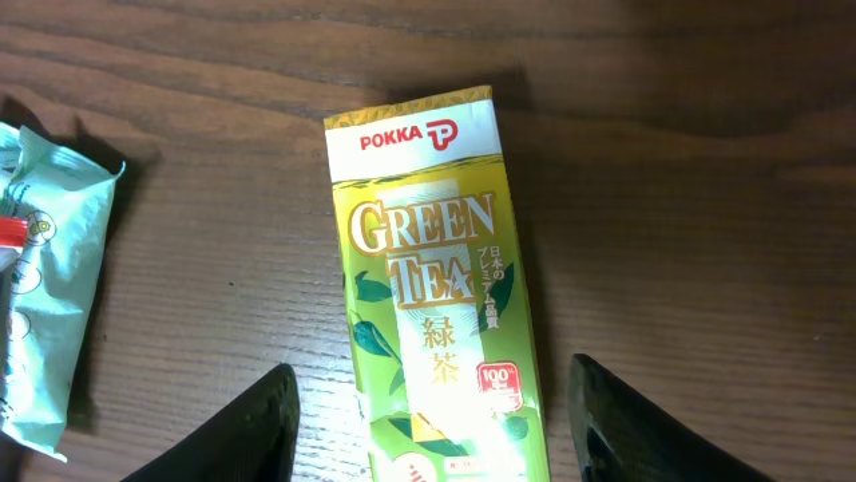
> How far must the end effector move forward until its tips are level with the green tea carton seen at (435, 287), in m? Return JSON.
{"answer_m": 0.041}
